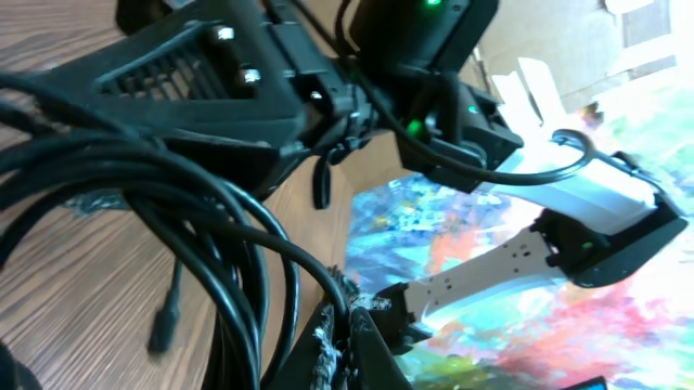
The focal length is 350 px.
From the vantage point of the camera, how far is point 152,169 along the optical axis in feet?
0.321

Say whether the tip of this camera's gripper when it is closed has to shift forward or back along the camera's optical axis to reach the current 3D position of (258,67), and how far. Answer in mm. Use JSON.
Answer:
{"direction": "forward", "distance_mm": 39}

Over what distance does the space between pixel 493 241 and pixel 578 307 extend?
0.477 meters

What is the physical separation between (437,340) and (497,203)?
2.195 ft

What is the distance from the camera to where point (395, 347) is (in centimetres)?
48.3

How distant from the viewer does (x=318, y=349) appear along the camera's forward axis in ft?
0.220

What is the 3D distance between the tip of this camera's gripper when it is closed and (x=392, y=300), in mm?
430

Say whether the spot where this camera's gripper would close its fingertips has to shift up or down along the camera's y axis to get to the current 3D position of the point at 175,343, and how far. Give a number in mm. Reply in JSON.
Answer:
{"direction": "down", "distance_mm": 102}

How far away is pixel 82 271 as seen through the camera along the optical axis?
26.9 cm

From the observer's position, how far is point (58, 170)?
0.310ft

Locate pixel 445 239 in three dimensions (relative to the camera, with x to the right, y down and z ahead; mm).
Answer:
(311, 142, 1131)

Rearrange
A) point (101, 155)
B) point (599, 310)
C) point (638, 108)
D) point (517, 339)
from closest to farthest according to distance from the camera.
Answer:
point (101, 155)
point (638, 108)
point (599, 310)
point (517, 339)

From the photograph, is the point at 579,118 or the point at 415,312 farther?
the point at 579,118

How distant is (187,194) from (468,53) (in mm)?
182

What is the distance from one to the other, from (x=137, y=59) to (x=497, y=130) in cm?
21.1

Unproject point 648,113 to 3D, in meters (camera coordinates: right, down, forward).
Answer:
(0.775, -0.213, 0.898)

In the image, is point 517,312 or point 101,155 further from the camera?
point 517,312

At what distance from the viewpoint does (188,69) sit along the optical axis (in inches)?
5.19

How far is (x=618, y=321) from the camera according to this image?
126.4 cm

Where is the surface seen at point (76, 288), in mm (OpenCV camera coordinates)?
(-203, 70, 261)

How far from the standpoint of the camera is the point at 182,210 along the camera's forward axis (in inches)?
4.03

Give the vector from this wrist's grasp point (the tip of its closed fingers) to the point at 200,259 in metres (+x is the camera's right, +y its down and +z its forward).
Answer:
(-0.042, -0.015, 0.007)

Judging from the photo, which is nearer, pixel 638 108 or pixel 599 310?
pixel 638 108

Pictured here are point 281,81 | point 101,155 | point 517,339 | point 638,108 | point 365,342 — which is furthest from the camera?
point 517,339

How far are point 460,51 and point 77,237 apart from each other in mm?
311

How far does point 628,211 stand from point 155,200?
388 mm

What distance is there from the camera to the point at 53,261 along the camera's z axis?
0.831 feet
